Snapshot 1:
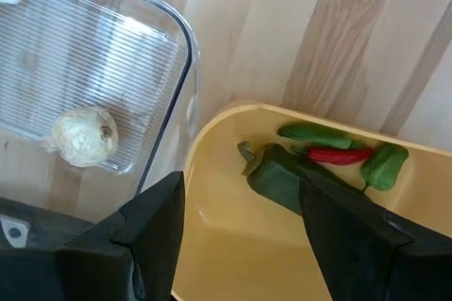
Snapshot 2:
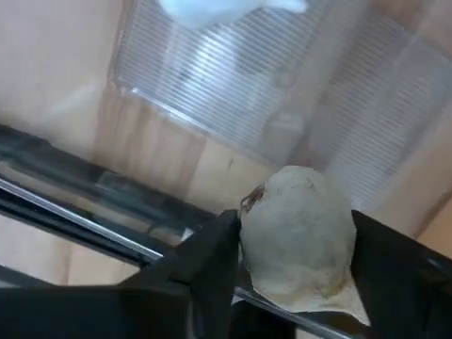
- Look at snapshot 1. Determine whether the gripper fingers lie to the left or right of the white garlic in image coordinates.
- right
